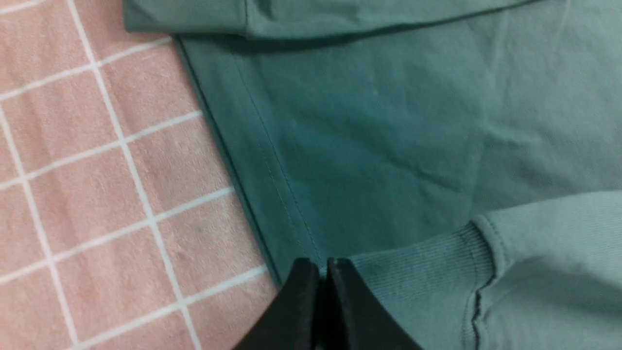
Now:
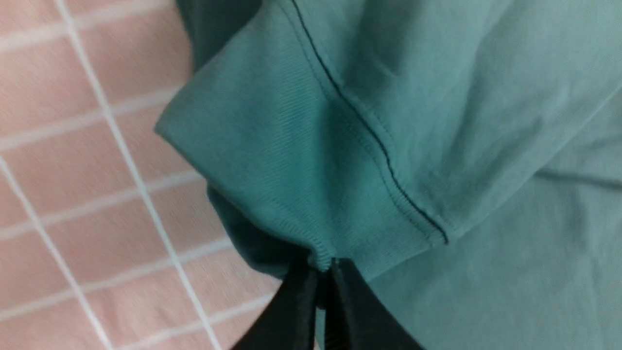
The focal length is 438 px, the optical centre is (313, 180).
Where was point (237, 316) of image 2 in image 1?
out of view
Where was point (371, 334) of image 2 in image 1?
on the gripper
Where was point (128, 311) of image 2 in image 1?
out of view
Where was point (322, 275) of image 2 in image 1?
on the gripper
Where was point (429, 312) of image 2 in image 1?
out of view
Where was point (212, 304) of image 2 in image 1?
out of view
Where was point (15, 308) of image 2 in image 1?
out of view
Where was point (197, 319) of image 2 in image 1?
out of view
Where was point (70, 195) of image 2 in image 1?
out of view
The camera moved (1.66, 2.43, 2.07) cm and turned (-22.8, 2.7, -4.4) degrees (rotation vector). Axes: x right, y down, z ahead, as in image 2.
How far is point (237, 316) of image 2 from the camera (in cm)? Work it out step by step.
Match in image 1: out of view, so can't triangulate
Depth ≈ 22.6 cm
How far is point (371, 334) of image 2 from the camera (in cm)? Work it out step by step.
Match in image 1: it moves with the camera, so can't triangulate
Depth ≈ 7.8 cm
